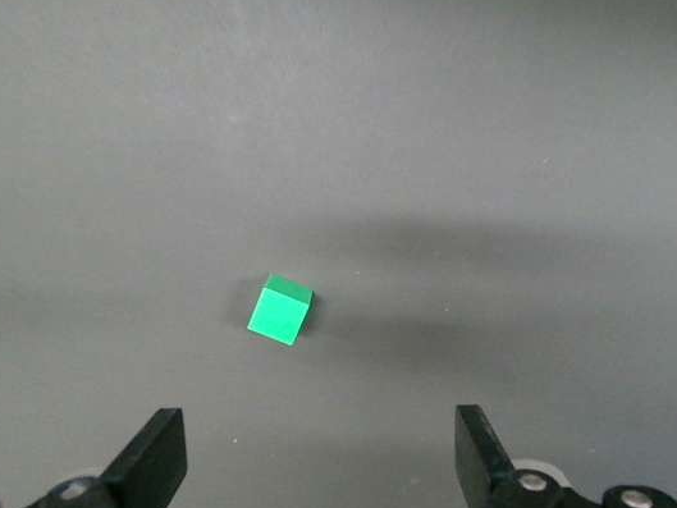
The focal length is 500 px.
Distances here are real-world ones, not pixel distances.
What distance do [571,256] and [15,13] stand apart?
0.437m

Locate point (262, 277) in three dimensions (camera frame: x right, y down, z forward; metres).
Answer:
(-0.058, 0.018, 0.386)

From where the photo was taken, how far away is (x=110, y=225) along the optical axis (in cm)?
37.9

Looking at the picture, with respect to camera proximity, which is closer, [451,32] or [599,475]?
[451,32]

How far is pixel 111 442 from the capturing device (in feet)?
1.386

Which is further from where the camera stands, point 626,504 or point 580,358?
point 580,358

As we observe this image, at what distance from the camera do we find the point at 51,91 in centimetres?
35.6

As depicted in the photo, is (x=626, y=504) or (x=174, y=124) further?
(x=174, y=124)

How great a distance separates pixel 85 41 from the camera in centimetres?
34.8

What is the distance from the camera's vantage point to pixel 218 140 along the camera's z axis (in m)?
0.362

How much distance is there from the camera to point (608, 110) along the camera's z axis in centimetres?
35.2

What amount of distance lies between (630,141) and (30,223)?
17.83 inches

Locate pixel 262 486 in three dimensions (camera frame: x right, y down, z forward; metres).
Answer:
(-0.066, 0.202, 0.431)

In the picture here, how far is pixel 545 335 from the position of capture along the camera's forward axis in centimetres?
39.4

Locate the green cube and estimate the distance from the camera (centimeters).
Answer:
[279,310], 35.8 centimeters

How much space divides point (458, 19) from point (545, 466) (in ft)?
1.208

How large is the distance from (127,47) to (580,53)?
1.045ft

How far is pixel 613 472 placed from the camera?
422mm
